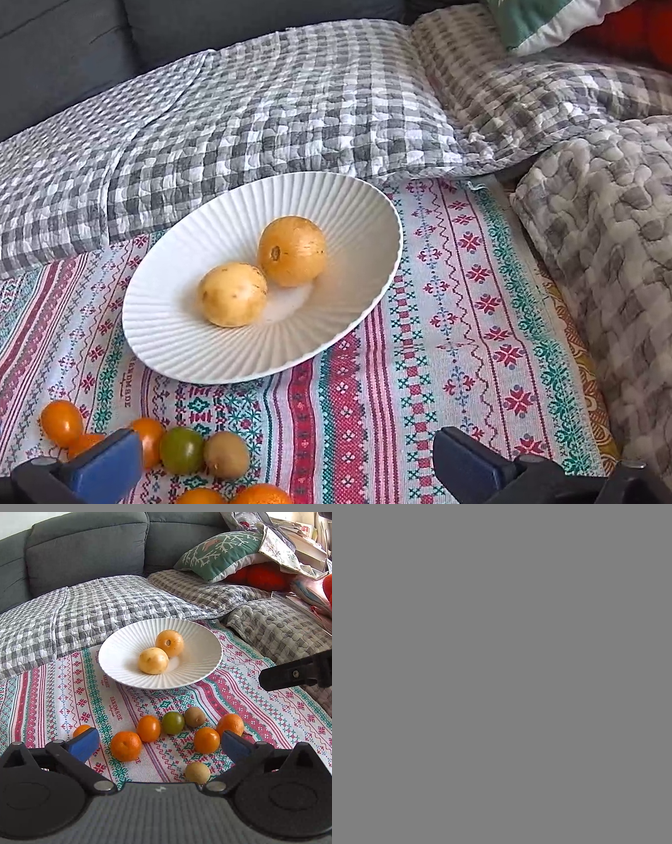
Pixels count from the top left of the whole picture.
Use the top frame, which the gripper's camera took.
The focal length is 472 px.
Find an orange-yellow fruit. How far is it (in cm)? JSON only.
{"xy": [292, 252], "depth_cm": 32.2}
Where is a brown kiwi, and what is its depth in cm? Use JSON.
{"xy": [227, 453], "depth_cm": 26.0}
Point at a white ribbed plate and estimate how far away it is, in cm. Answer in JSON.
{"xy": [355, 204], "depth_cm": 35.1}
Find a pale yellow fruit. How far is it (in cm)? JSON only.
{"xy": [234, 293], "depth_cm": 31.9}
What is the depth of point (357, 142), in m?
0.391
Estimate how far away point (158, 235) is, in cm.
46.1
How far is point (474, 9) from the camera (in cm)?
59.6
